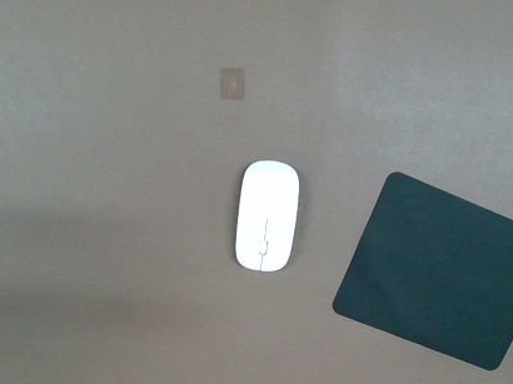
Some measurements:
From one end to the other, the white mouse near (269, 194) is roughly 11 cm.
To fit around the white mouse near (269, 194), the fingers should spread 6 cm.
